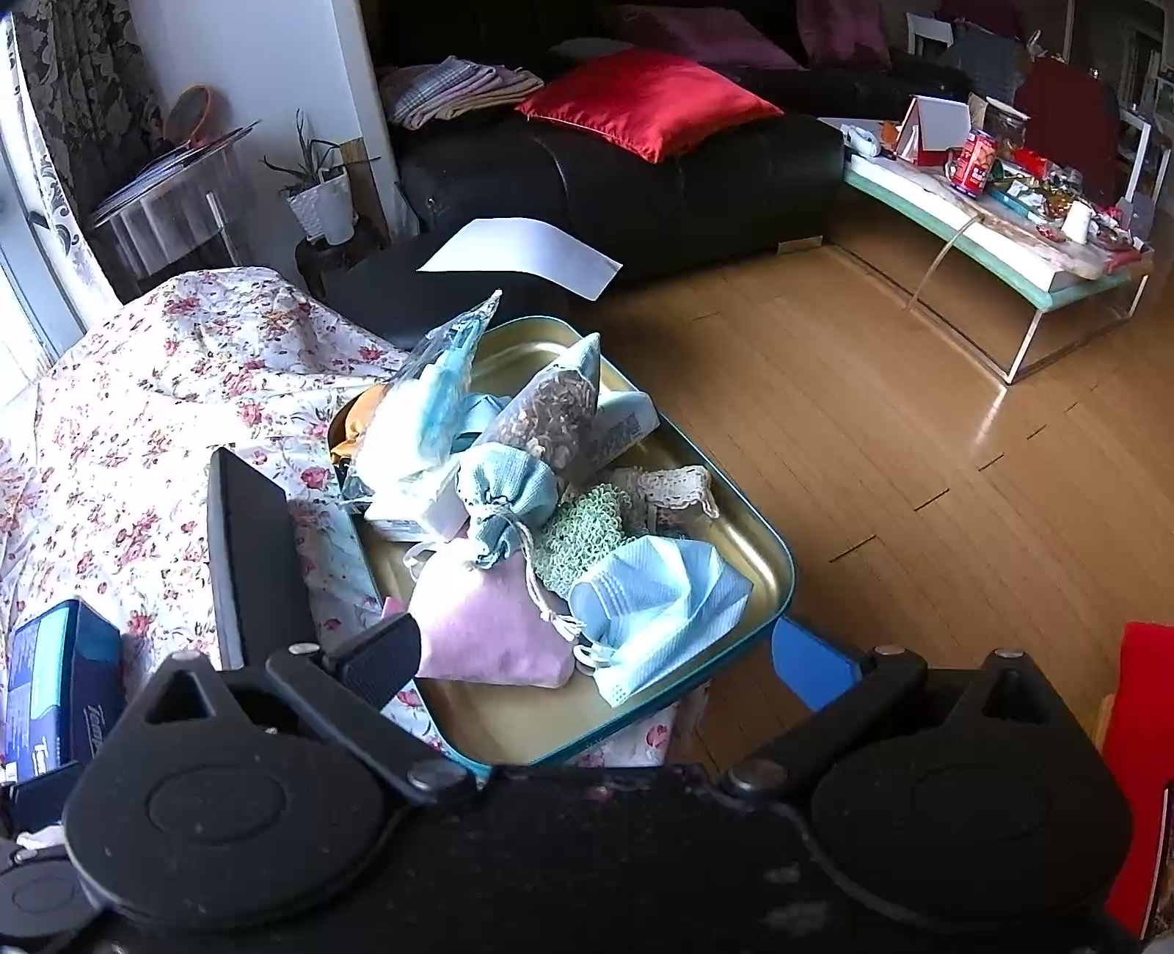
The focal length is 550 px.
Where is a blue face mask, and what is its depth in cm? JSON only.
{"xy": [658, 601], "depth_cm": 21.4}
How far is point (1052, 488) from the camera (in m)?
0.709
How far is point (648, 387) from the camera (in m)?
0.904
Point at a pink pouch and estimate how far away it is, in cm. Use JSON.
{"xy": [483, 630], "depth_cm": 22.8}
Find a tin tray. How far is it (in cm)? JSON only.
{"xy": [486, 723], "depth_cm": 24.3}
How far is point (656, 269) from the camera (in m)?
1.057
